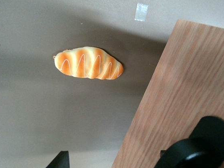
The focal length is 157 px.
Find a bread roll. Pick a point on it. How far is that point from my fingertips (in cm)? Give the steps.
Where the fingertips would meet: at (114, 145), depth ~ 16.3 cm
Bread roll: at (89, 62), depth ~ 29.0 cm
Ahead = object depth - fingertip depth = 29.0 - 16.3 = 12.7 cm
Right of the fingertips ~ -5.6 cm
Down from the fingertips ~ -11.2 cm
Total distance = sqrt(ahead**2 + right**2 + down**2) = sqrt(12.7**2 + (-5.6)**2 + (-11.2)**2) = 17.8 cm
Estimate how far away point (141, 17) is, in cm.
32.0
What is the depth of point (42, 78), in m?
0.311
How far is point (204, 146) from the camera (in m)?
0.117
